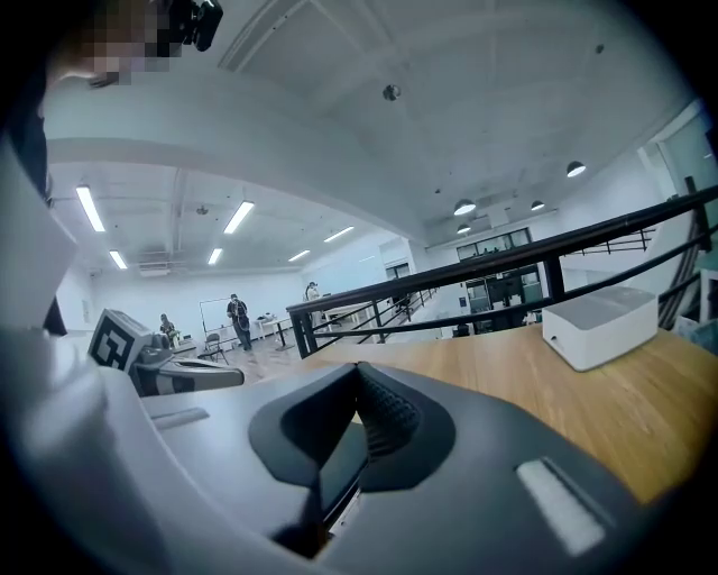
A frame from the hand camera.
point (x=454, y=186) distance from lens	4.38 meters
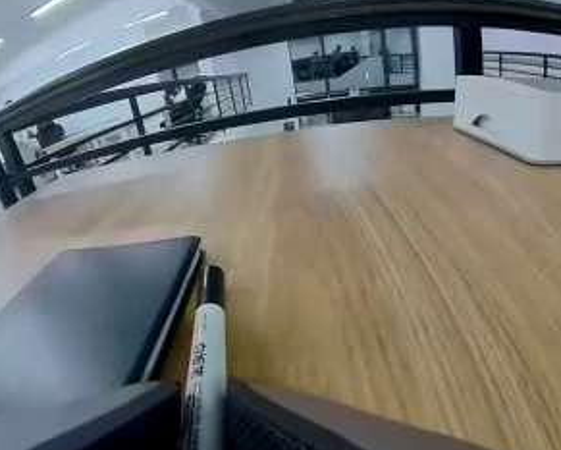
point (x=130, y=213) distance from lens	0.33 meters
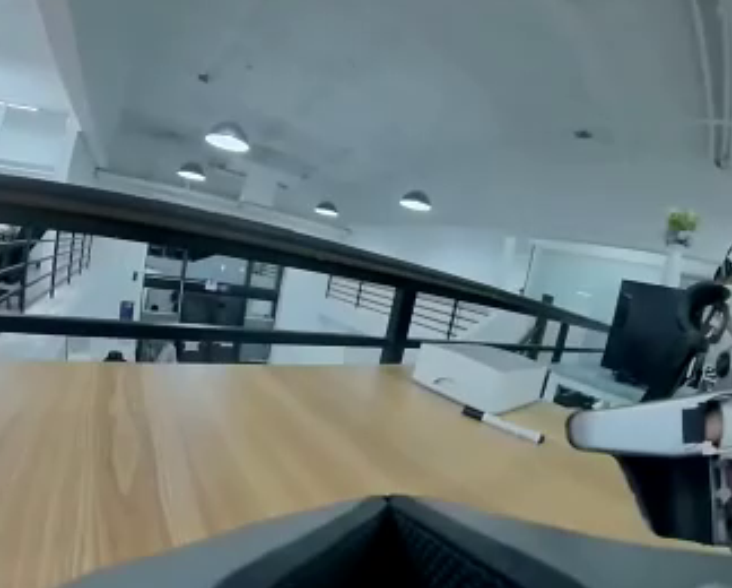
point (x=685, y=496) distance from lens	0.13 meters
